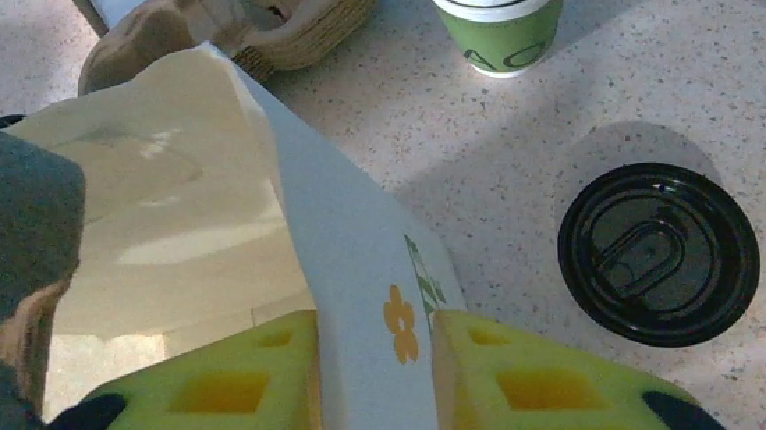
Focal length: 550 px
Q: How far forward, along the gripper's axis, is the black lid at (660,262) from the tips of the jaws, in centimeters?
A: Approx. 15.6 cm
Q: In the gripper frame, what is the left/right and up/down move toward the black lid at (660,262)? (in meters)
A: Right: 0.149 m; down: 0.112 m
